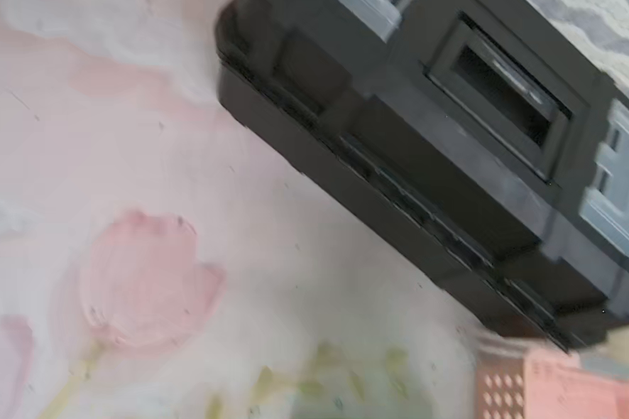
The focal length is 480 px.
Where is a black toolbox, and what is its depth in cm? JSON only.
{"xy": [398, 72], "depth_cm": 34.6}
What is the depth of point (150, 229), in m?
0.411
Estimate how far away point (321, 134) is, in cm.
39.0
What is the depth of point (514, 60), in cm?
39.3
